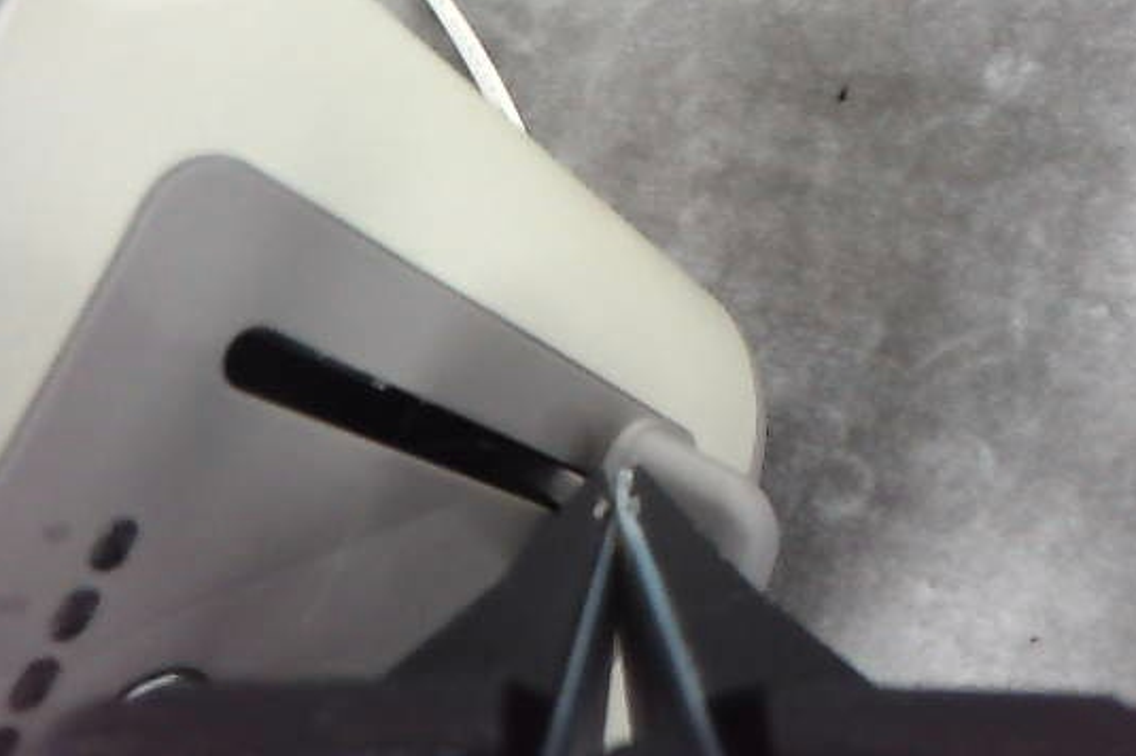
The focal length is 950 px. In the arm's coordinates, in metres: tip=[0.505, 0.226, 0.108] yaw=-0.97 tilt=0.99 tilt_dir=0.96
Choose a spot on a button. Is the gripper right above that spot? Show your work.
Button: pixel (712, 497)
Going straight down, the gripper lands at: (830, 663)
Error right in the image ~ 0.003 m
Error up in the image ~ 0.012 m
Image right, in the arm's axes = (cos(yaw), sin(yaw)) = (cos(-0.97), sin(-0.97)) = (0.565, -0.825)
Image up, in the arm's axes = (-sin(yaw), cos(yaw)) = (0.825, 0.565)
Move = error right * image right + error up * image up = 0.003 * (0.565, -0.825) + 0.012 * (0.825, 0.565) = (0.012, 0.004) m
New position = tip + move = (0.505, 0.226) + (0.012, 0.004) = (0.517, 0.230) m
Length of the move = sqrt(0.012**2 + 0.004**2) = 0.013 m
Lined up (within 0.02 m)? 0.013 < 0.02, so yes
